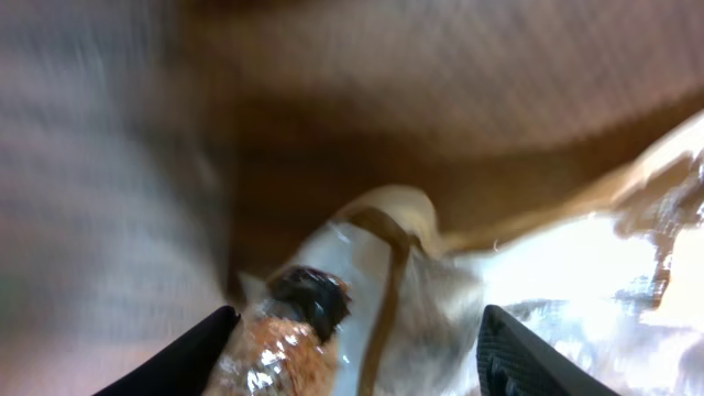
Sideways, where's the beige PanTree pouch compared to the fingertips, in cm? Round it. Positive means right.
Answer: 6
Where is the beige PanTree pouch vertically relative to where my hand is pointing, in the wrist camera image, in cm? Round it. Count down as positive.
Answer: -2
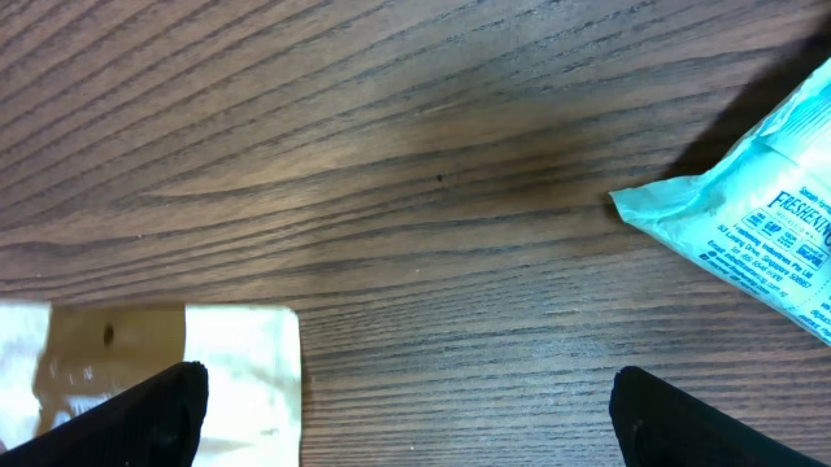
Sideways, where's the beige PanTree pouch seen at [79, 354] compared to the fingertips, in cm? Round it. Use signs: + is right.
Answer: -15
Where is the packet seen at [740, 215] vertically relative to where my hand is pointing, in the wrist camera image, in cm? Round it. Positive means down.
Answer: -4
